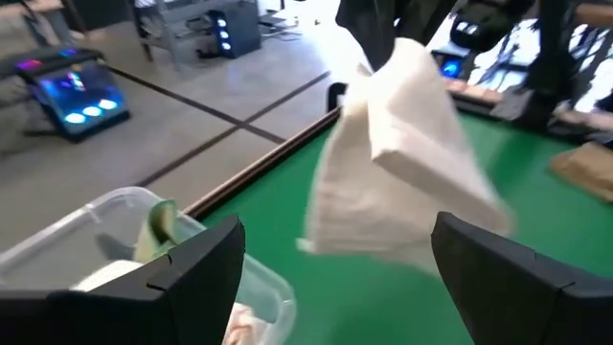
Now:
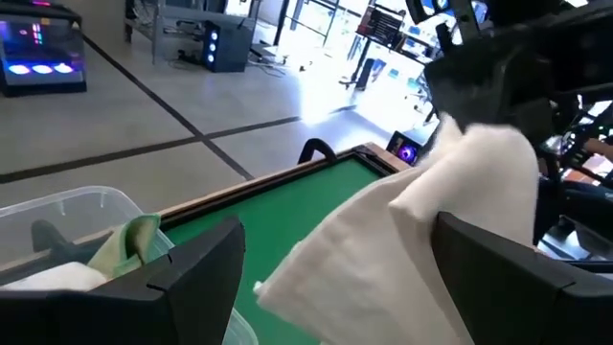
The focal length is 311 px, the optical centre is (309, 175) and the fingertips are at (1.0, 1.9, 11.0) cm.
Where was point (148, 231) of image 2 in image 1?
[169, 216]
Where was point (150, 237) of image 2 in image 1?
[172, 221]
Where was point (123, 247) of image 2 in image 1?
[153, 237]
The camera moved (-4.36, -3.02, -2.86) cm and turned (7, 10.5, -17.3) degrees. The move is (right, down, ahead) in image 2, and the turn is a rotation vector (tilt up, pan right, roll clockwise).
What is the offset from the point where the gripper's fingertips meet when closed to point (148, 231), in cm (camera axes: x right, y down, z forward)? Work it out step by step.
Match in image 1: (169, 216)
Lens distortion: small
With the camera's turn undone = (169, 216) rotated by (-7, -10.5, 17.3) degrees = (78, 203)
Parallax in x = 78 − 148 = -70 px
Pixels from centre = 78 − 309 = -231 px
Depth = (focal length × move right − pixels from centre × move ahead) / parallax = (311 × (-4.36) − (-231) × (-2.86)) / (-70) = (-1355.96 − 660.66) / (-70) = -2016.62 / (-70) = 28.8 cm
Right of the camera = (x − centre x) × depth / focal length = (148 − 309) × 28.8 / 311 = -14.9 cm
Down from the camera = (y − centre y) × depth / focal length = (231 − 175) × 28.8 / 311 = 5.2 cm
From the fingertips = (right, down, depth) − fingertips = (-14.9, 5.2, 28.8) − (1.0, 1.9, 11.0) = (-15.9, 3.3, 17.8) cm
If I closed now, would that point be between the fingertips? no
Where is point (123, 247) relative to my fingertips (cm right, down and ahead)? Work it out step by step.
Match in image 1: (153, 237)
Lens distortion: small
With the camera's turn undone = (153, 237) rotated by (-7, -10.5, 17.3) degrees = (49, 221)
Parallax in x = 49 − 123 = -74 px
Pixels from centre = 49 − 309 = -260 px
Depth = (focal length × move right − pixels from centre × move ahead) / parallax = (311 × (-4.36) − (-260) × (-2.86)) / (-74) = (-1355.96 − 743.6) / (-74) = -2099.56 / (-74) = 28.4 cm
Right of the camera ≈ -17.2 cm
Down from the camera ≈ 6.6 cm
From the fingertips = (right, down, depth) − fingertips = (-17.2, 6.6, 28.4) − (1.0, 1.9, 11.0) = (-18.2, 4.7, 17.4) cm
If I closed now, would that point be between the fingertips? no
